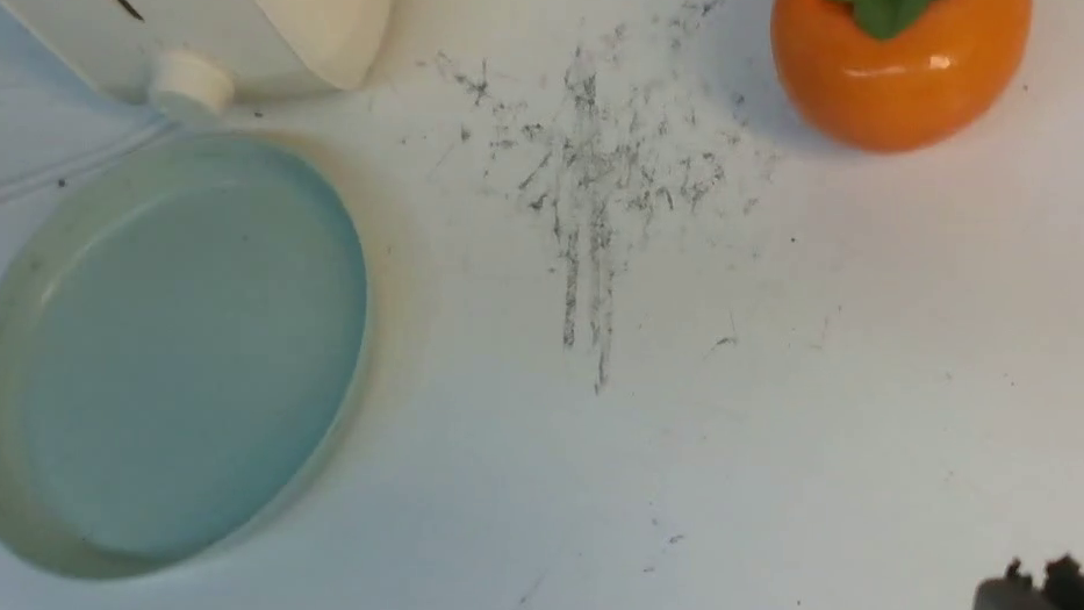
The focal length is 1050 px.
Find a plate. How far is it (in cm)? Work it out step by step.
Position in the image: (171, 337)
Opposite edges: (76, 576), (258, 140)
Apparent span = sqrt((258 - 76)**2 + (576 - 140)**2) = 472 px
Physical span ~ 18.9 cm
Depth = focal length * physical span / apparent span = 1050 * 18.9 / 472 = 42.0 cm
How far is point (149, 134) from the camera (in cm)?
49.3
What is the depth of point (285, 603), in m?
0.38
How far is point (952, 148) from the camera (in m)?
0.36
